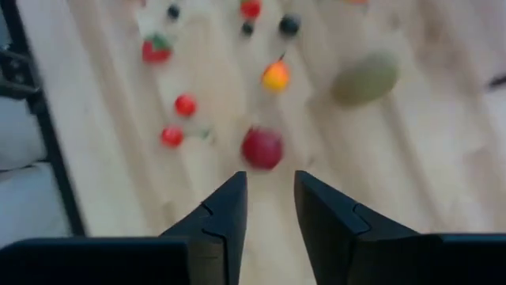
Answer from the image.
To find the orange-yellow pear-shaped fruit seen at x=277, y=74 in the image after spotting the strawberry seen at x=156, y=47, should I look left or right? right
If a cloth were dragged sideways across the view toward the left, which would be the final one it met, the orange-yellow pear-shaped fruit seen at x=277, y=74 or the strawberry seen at x=156, y=47? the strawberry
